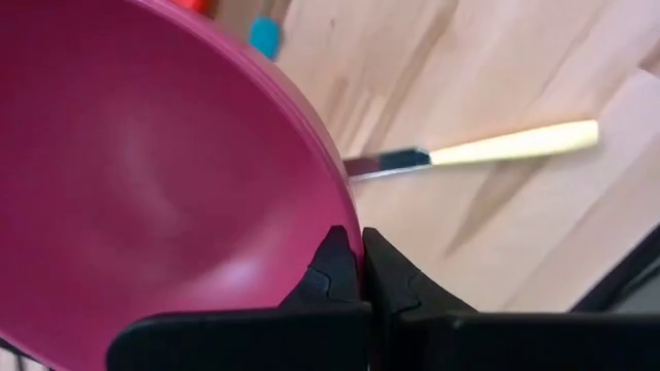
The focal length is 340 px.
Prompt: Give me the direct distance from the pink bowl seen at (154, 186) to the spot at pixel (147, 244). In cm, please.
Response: roughly 2.8 cm

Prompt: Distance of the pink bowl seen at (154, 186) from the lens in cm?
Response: roughly 14.7 cm

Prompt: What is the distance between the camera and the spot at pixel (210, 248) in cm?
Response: roughly 15.1 cm

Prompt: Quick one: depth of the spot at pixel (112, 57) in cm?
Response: roughly 11.2 cm

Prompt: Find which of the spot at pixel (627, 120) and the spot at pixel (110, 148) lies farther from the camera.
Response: the spot at pixel (627, 120)

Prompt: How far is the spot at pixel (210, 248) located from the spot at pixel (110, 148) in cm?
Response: roughly 5.8 cm

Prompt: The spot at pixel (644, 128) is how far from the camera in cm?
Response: roughly 22.8 cm

